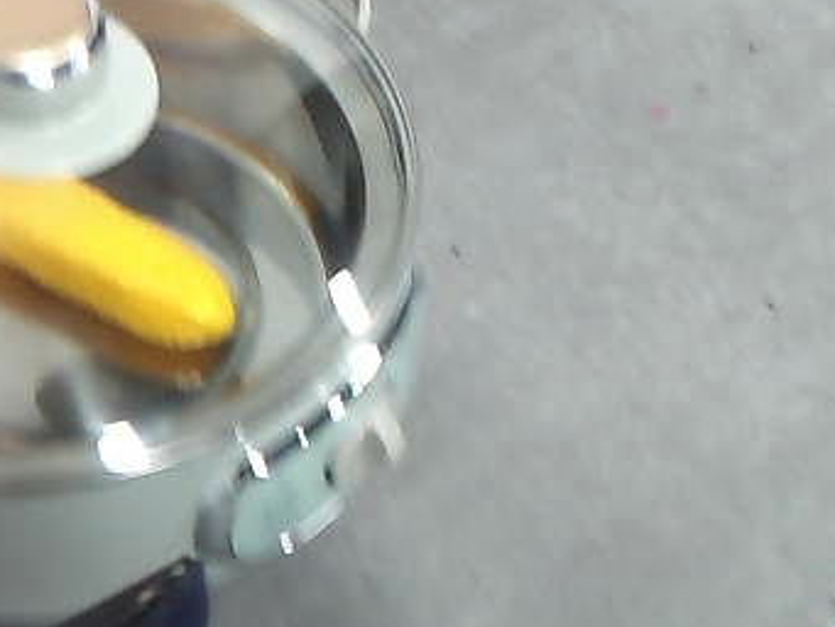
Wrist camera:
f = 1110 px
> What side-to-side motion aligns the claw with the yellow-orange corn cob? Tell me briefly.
0.176 metres left, more or less.
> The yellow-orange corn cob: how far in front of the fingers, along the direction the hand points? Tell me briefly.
0.281 metres.
